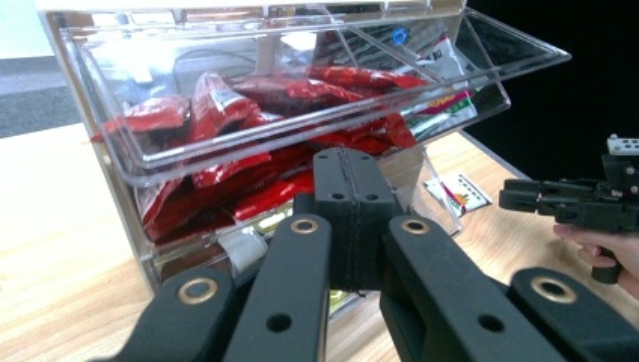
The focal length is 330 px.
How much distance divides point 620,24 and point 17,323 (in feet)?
4.390

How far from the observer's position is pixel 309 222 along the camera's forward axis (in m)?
0.080

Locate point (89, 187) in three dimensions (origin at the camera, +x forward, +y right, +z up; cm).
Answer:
(35.9, -25.4, -0.7)

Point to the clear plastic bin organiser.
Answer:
(302,113)

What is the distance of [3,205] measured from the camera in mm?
325

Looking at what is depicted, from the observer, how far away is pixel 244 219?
0.116m

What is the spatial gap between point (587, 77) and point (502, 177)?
734 mm

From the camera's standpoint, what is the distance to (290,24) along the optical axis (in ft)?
0.571

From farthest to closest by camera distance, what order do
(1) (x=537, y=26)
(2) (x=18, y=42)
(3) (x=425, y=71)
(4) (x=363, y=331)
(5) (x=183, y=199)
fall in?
(2) (x=18, y=42), (1) (x=537, y=26), (4) (x=363, y=331), (3) (x=425, y=71), (5) (x=183, y=199)

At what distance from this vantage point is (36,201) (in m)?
0.336

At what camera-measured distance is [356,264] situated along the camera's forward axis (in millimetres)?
91

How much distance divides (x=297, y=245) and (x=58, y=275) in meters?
0.327

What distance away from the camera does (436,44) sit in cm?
24.8

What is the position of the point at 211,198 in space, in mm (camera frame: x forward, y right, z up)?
(111, -36, -6)

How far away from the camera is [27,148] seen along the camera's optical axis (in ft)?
1.241

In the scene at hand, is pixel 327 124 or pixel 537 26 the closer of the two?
pixel 327 124

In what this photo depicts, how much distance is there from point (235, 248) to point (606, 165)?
375mm

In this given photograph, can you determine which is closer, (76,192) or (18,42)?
(76,192)
